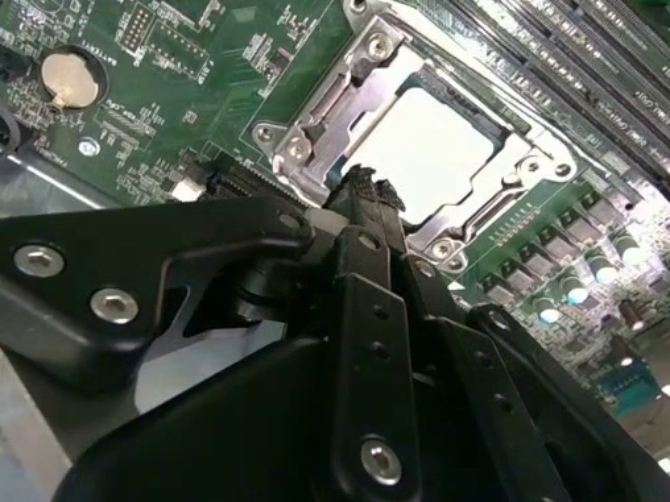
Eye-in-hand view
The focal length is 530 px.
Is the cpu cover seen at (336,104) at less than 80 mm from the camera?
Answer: No
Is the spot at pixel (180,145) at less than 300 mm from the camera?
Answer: Yes
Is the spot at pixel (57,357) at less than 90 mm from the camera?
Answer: Yes
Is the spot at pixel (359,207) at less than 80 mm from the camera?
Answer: No
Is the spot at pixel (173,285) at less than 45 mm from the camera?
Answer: No
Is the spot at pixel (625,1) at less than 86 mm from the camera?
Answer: No
